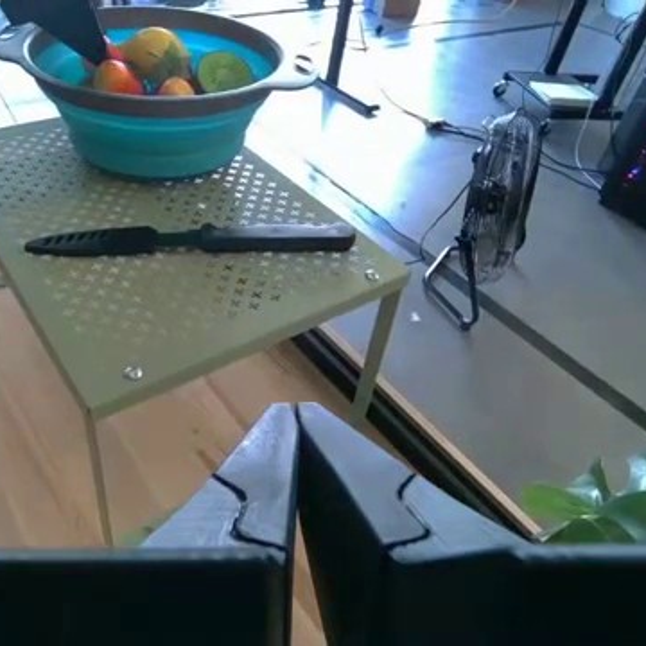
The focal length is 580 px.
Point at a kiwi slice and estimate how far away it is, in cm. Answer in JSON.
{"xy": [225, 74], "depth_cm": 46.8}
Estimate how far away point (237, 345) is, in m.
0.326
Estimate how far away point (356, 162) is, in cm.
267.7
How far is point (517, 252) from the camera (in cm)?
207.9
